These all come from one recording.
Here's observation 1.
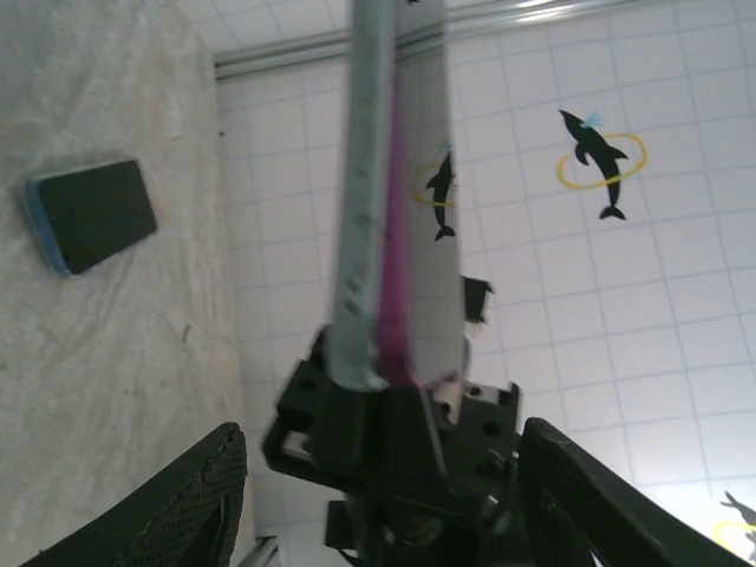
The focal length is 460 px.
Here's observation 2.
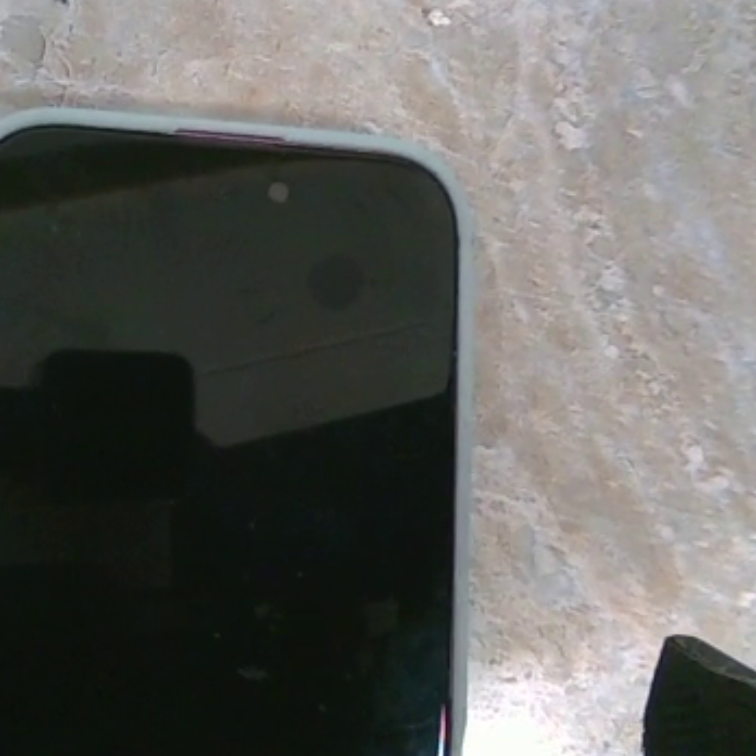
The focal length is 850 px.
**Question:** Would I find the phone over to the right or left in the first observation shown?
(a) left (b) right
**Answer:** a

